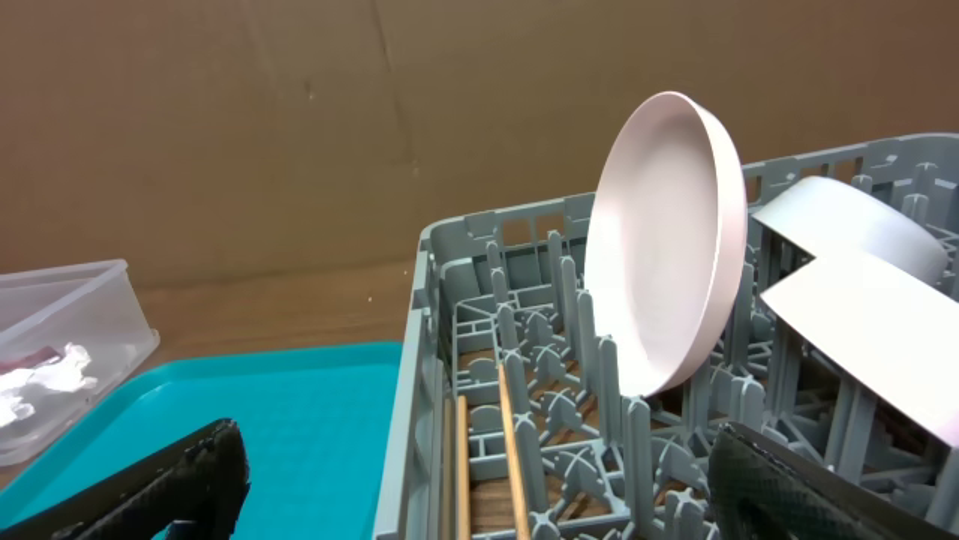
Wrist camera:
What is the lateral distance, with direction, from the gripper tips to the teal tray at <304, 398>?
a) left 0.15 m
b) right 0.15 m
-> a
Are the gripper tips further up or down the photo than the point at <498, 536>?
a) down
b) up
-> b
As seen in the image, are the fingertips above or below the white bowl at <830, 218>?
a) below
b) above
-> a
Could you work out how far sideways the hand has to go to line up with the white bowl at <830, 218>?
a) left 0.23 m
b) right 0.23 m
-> b
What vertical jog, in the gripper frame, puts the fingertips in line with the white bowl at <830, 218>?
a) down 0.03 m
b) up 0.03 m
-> a
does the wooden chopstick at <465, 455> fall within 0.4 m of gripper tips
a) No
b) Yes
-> b
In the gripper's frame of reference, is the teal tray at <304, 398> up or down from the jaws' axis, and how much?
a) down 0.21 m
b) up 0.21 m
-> a
